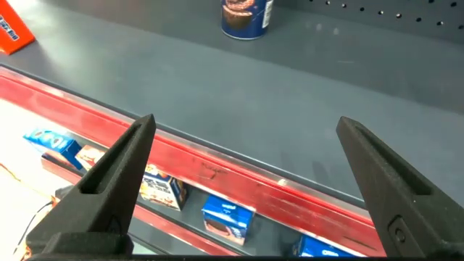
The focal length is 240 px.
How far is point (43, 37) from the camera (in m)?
0.332
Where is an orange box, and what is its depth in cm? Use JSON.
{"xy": [17, 37], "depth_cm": 30.7}
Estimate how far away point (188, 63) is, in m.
0.305
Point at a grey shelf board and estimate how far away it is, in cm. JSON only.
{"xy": [257, 95], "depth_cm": 27.6}
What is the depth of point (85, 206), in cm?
6.9
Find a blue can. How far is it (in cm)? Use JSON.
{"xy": [245, 13], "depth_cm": 31.0}
